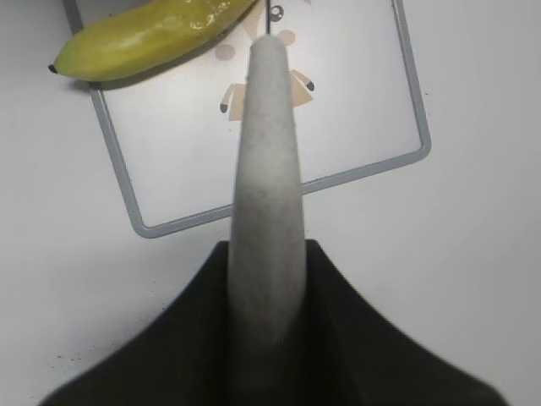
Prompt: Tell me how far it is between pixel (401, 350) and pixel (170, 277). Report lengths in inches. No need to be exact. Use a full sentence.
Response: A string stretched from pixel (401, 350) to pixel (170, 277) would measure 10 in.

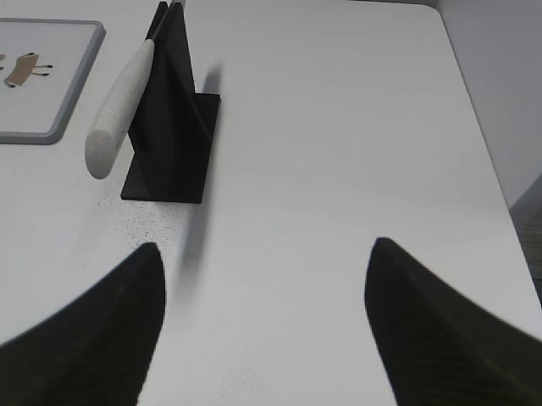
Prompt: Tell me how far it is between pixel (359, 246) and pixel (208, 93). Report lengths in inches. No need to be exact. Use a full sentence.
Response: A string stretched from pixel (359, 246) to pixel (208, 93) would measure 10 in.

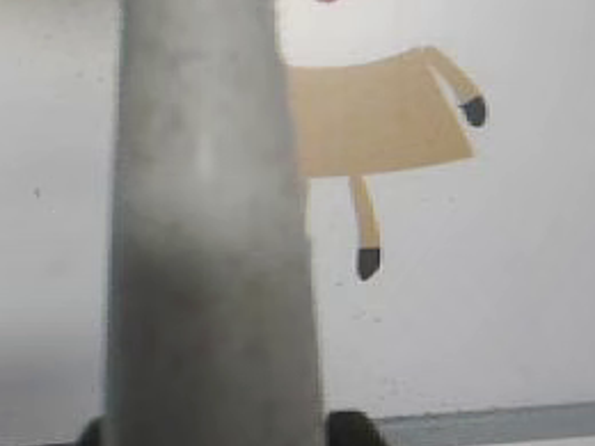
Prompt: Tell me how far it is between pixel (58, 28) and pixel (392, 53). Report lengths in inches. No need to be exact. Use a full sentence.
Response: A string stretched from pixel (58, 28) to pixel (392, 53) would measure 3 in.

